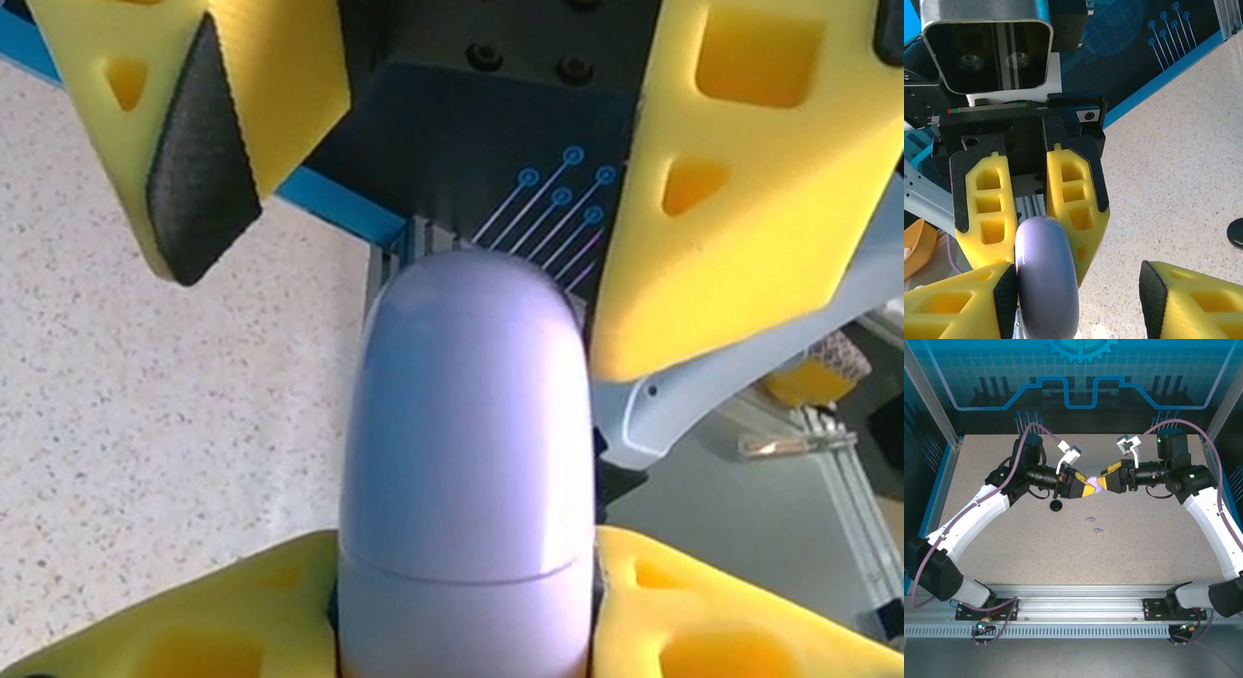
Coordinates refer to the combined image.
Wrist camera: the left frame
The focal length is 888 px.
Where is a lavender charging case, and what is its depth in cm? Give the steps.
Location: (466, 422)
Edges: (339, 519), (593, 525)
Size in the image = sqrt((593 - 339)^2 + (525 - 519)^2) = 254 px
True size: about 1.9 cm
Distance from the camera = focal length * true size / size in the image = 888 * 1.9 / 254 = 6.6 cm
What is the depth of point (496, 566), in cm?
6.1
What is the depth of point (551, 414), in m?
0.06
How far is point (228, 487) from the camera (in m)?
0.49
